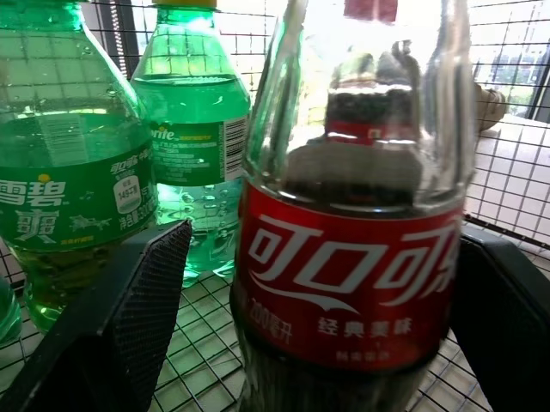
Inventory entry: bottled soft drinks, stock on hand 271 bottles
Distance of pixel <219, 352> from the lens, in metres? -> 0.157m.
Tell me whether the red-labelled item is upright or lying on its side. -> The red-labelled item is upright.
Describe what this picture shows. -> A bottle of dark cola with a red label stands between two black gripper fingers, with green Sprite bottles beside it in a wire mesh basket or rack.
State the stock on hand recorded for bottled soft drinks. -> The recorded stock on hand is 271 bottles.
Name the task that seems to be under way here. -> Gripping a bottled drink
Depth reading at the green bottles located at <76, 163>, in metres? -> 0.109m.
